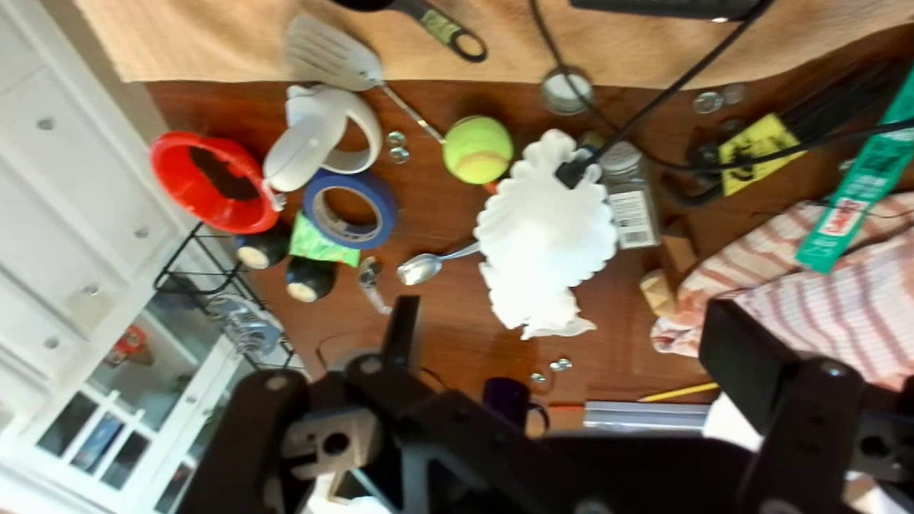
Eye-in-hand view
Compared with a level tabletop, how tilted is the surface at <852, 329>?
Roughly 33°
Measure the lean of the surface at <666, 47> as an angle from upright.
Roughly 88°
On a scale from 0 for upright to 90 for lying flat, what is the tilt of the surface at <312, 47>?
Roughly 69°
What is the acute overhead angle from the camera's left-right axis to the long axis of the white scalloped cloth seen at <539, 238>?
Roughly 85°
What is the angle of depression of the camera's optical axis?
Roughly 39°
